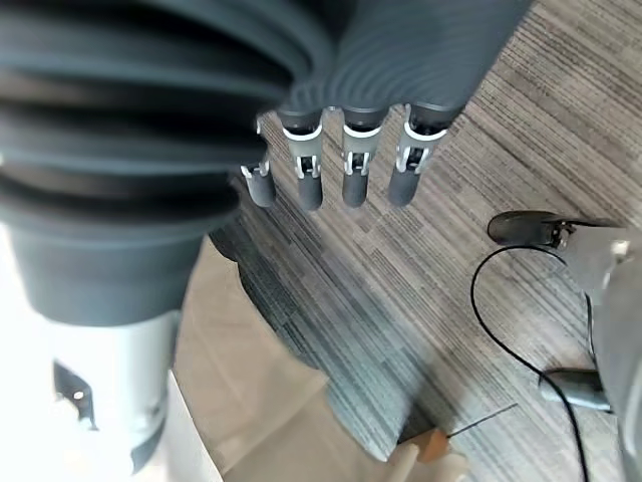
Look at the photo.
Prompt: please estimate depth for the spot at pixel <511, 213>
No need to be exact. Tell me briefly.
Response: I'd estimate 60 cm.

Prompt: Is it the case that the spot at pixel <383, 371> is closer to the camera than the spot at pixel <478, 297>?
Response: Nope.

Prompt: What's the z-distance of the spot at pixel <175, 309> from the camera? No need to be exact. Tell me briefly.
Response: 8 cm from the camera.

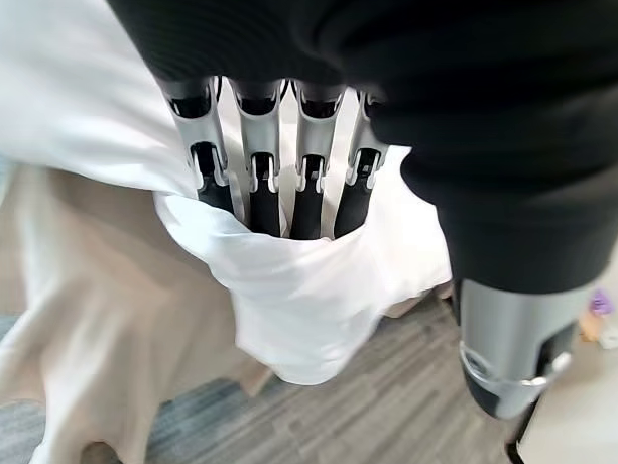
Prompt: please estimate depth for the spot at pixel <274, 446>
No need to be exact. Tell me briefly.
Response: I'd estimate 75 cm.

Prompt: Is it the case that the spot at pixel <276, 92> is closer to the camera than the spot at pixel <494, 356>?
Response: Nope.

Prompt: What's the z-distance of the spot at pixel <503, 407> from the camera? No need to be exact. Tell me briefly.
Response: 11 cm from the camera.

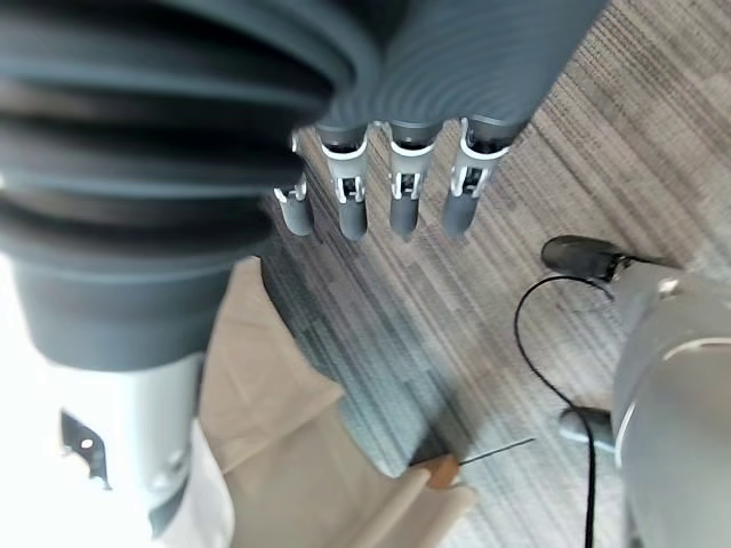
Prompt: please estimate depth for the spot at pixel <222, 482>
No need to be exact. Tell me briefly.
Response: I'd estimate 44 cm.

Prompt: Is it the case that the spot at pixel <457, 212> is closer to the camera than the spot at pixel <671, 419>?
Response: Yep.

Prompt: What's the z-distance of the spot at pixel <573, 394> from the camera? No need to be exact. Tell me briefly.
Response: 66 cm from the camera.

